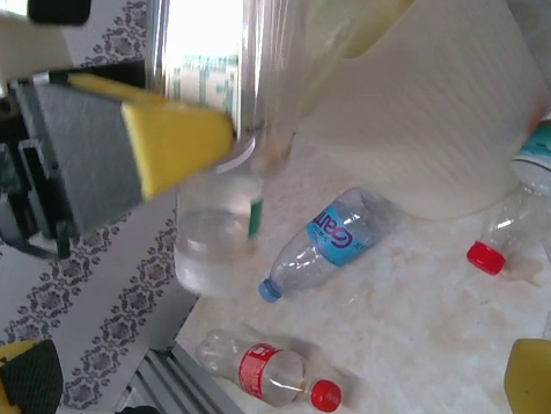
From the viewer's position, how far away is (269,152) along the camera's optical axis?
0.623ft

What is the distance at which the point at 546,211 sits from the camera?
435 millimetres

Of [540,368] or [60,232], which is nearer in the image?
[540,368]

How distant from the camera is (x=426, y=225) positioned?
0.534m

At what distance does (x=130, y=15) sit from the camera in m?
0.762

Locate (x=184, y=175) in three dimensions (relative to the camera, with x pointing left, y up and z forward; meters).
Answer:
(0.033, 0.011, 0.165)

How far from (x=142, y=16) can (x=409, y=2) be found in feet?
1.888

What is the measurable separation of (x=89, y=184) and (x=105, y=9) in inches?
27.18

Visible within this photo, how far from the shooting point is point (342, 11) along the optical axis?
318mm

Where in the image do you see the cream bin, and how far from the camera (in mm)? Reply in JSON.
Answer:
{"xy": [454, 106], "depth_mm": 390}

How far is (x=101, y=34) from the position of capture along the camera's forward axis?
742 millimetres

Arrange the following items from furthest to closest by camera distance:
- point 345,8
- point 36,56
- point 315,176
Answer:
point 315,176
point 345,8
point 36,56

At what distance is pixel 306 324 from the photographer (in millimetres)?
595

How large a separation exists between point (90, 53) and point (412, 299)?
62.1 cm

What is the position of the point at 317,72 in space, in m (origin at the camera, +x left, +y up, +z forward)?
(-0.033, 0.105, 0.351)

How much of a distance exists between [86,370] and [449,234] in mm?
650

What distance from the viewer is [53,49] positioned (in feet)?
0.703

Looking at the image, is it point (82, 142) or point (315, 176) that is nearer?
point (82, 142)
